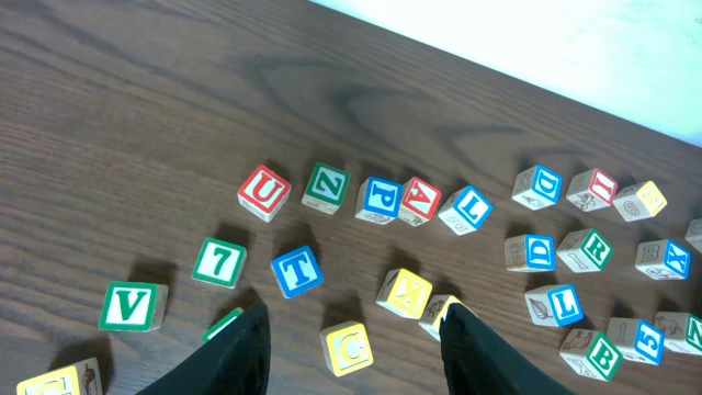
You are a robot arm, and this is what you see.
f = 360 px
Tap the yellow block seen at [649, 195] on its left side, camera view. Does the yellow block seen at [649, 195] end up farther or closer, relative to the small wooden cube seen at [344, 338]?
Farther.

Sweeping across the picture rightward, which of the yellow-faced cube seen at [406, 290] or the yellow block seen at [649, 195] gets touched first?
The yellow-faced cube.

In a top-to-bottom list of what's in the photo, would the small wooden cube seen at [344, 338] be placed after the yellow block seen at [649, 195]?
Yes.

With scissors working down from the picture's top, which of the yellow block seen at [649, 195] or the small wooden cube seen at [344, 338] do they reach first?
The yellow block.

